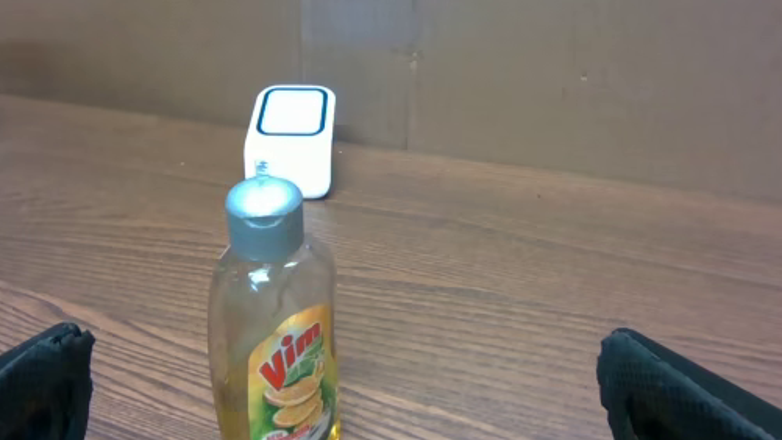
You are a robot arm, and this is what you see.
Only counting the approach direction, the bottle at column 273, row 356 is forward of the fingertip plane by 9.3 centimeters.
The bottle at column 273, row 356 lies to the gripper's left.
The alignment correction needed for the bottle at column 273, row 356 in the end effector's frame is 3.7 centimeters to the left and 9.5 centimeters down.
